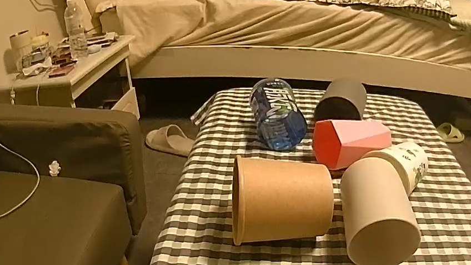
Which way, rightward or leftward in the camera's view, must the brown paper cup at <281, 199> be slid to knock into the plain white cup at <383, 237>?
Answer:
rightward
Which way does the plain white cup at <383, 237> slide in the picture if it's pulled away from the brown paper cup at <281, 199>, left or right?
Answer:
right
